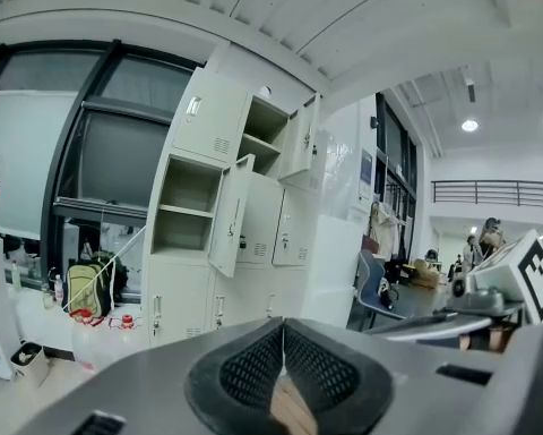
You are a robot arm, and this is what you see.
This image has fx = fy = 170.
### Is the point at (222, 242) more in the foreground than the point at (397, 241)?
yes

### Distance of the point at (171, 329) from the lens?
around 62.8 centimetres

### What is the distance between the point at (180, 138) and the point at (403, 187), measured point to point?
around 508.8 centimetres

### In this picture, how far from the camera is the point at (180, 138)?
around 67.2 centimetres

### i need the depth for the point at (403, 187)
around 388.2 centimetres

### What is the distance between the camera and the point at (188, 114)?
around 68.3 centimetres

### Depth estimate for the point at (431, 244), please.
around 444.5 centimetres

